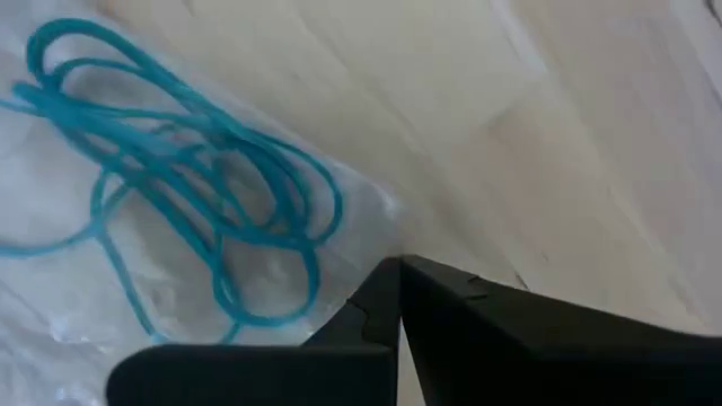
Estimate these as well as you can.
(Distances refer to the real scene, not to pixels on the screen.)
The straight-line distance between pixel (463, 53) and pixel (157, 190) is 9 centimetres.
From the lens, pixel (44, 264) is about 9 centimetres away.
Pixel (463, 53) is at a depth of 10 centimetres.
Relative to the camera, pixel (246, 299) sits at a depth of 10 centimetres.
